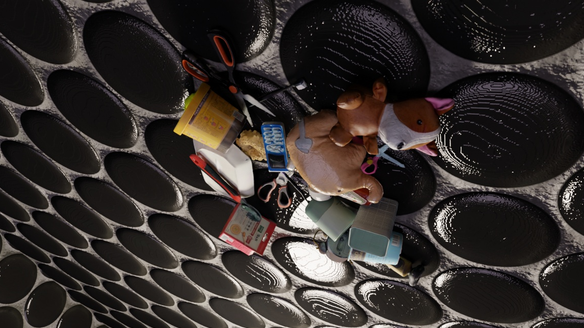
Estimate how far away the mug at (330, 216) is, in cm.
112.8
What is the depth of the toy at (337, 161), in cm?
94.9
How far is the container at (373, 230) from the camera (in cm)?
107.0
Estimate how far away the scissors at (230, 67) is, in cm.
95.0
